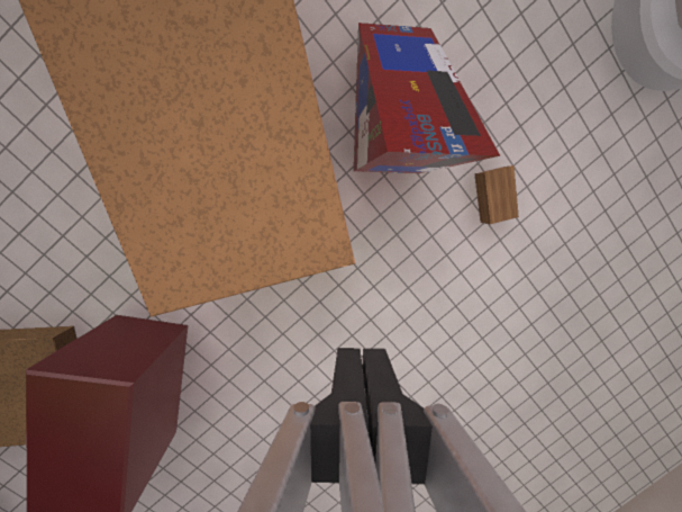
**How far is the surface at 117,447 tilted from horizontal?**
0°

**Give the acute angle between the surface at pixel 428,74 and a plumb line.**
43°

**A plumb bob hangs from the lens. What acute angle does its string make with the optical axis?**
12°

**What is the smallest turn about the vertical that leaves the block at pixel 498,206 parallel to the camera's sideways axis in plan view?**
77°

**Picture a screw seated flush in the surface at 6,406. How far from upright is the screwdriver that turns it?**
0°

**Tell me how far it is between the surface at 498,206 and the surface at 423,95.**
9.6 centimeters

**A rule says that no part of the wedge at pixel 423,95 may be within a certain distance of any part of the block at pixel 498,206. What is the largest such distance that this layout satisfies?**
3.7 centimeters

